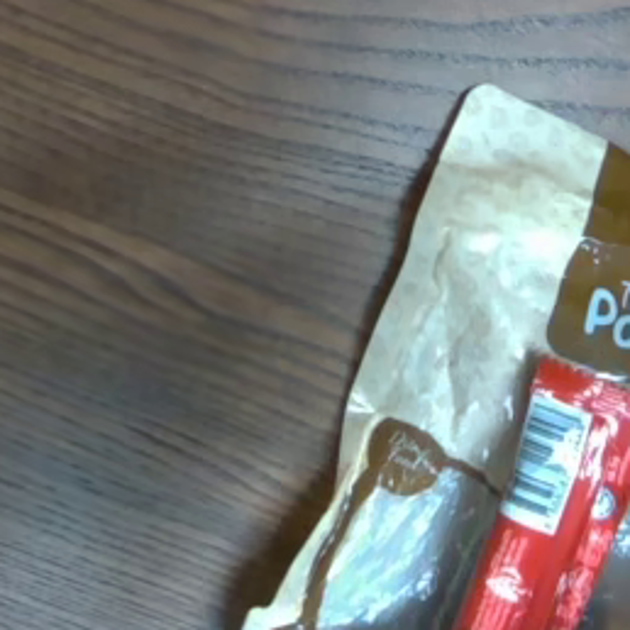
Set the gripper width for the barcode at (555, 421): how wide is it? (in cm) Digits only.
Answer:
1.6
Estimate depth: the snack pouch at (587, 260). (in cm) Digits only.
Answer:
21.9
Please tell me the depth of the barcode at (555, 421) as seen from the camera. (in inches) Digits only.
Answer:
8.3
